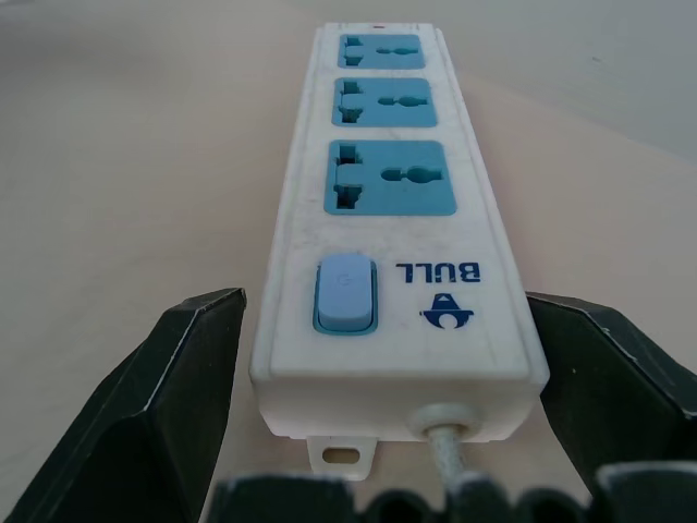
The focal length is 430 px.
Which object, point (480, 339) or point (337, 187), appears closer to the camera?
point (480, 339)

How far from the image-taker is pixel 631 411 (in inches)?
2.49

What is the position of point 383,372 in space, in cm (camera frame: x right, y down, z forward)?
(0.7, 1.9, 7.5)

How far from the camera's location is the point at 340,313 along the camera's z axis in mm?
79

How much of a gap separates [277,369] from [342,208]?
0.160 feet

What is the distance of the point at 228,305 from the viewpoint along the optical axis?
96 millimetres

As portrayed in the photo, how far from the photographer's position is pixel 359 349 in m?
0.08

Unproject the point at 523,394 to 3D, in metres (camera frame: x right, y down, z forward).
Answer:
(0.031, 0.023, 0.074)

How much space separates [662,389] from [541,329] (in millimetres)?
28

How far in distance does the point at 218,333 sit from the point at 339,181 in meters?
0.05

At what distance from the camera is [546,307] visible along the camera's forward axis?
86 millimetres

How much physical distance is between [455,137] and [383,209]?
0.04 metres

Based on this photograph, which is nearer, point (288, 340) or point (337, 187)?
point (288, 340)

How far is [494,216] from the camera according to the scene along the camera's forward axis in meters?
0.10

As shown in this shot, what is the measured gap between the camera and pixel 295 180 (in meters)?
0.11

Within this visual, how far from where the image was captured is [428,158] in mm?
113

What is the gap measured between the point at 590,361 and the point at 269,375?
0.179ft

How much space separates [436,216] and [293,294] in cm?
3.8

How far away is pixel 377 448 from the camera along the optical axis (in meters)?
0.10

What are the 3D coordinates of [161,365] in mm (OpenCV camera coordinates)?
(-27, 16, 64)

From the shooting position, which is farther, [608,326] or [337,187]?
[337,187]
